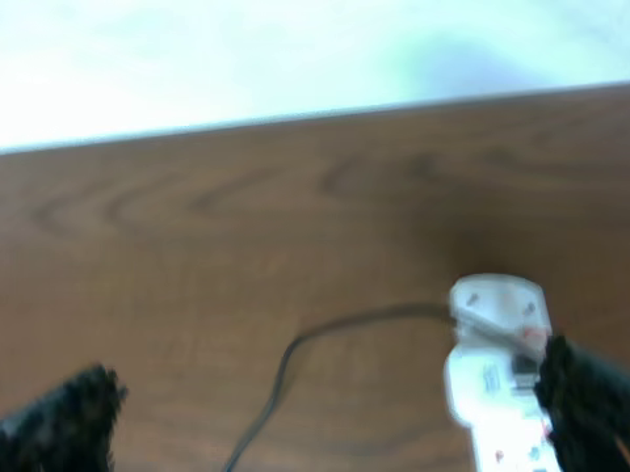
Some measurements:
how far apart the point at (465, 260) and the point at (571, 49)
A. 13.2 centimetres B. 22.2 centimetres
B
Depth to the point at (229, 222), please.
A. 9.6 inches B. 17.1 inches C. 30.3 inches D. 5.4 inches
B
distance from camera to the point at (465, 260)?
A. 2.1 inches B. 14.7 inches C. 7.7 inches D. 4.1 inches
B
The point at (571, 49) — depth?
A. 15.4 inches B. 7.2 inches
A
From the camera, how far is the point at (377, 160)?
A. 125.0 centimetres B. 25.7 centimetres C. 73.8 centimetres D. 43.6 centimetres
D
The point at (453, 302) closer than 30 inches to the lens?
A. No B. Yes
B
